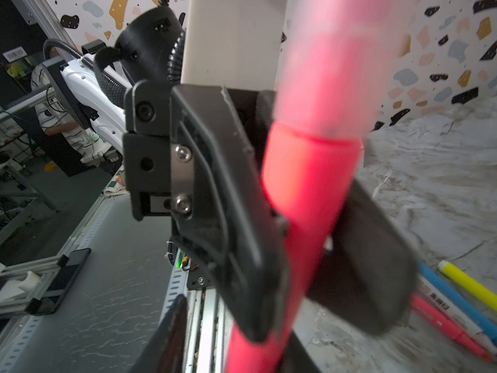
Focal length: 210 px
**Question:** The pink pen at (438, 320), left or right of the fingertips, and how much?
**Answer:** 10.0in right.

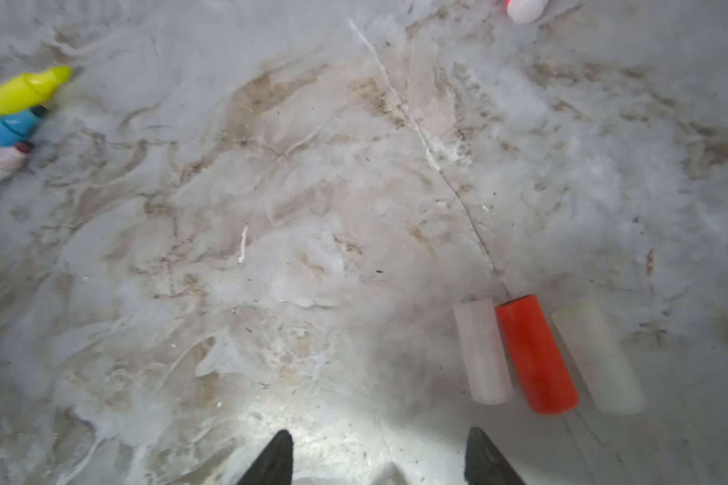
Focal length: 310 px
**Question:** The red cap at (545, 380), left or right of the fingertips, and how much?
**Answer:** 2.3in right.

